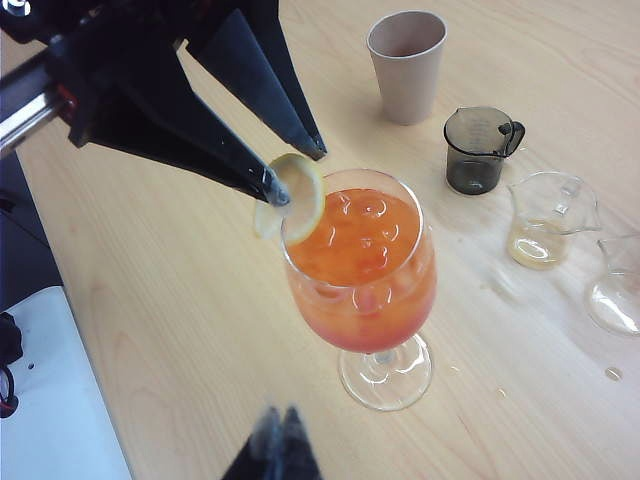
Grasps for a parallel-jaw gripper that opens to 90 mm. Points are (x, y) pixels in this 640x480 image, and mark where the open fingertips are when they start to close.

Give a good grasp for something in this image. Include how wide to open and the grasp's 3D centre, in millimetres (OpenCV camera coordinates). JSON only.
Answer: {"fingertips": [[431, 149], [529, 156]], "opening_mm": 87, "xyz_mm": [143, -80, 424]}

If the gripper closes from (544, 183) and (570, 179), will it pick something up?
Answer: No

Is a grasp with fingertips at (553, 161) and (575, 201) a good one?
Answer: Yes

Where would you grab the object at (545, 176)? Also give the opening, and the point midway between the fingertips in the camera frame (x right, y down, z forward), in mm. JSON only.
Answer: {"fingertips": [[551, 169], [554, 195]], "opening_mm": 31, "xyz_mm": [212, -52, 426]}

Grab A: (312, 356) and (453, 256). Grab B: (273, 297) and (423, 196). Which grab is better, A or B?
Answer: B

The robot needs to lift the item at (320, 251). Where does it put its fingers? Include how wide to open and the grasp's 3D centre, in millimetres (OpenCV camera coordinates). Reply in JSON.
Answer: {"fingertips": [[235, 206], [408, 158]], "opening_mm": 82, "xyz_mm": [-2, -26, 209]}

